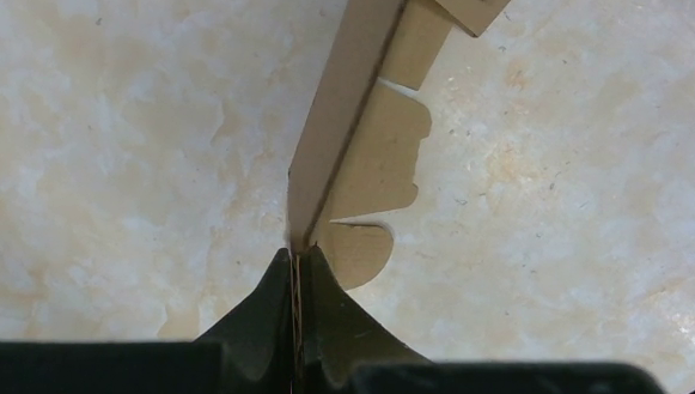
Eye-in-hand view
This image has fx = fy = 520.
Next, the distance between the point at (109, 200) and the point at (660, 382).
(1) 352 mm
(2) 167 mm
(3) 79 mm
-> (1)
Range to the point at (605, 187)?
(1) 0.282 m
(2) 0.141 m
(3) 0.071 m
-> (1)
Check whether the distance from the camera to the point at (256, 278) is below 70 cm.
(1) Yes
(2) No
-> (1)
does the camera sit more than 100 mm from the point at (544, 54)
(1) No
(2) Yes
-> (2)
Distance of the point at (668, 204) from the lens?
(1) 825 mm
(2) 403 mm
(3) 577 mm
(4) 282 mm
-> (4)
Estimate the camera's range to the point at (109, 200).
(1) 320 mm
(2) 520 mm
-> (1)
